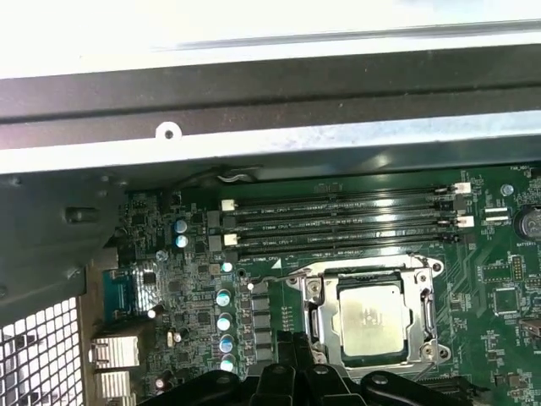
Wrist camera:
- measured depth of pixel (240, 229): 8.3 in
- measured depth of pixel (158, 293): 8.4 in
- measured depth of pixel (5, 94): 2.5 in
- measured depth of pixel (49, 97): 2.5 in
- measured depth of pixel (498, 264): 8.6 in
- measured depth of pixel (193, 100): 2.6 in
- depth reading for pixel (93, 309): 7.4 in
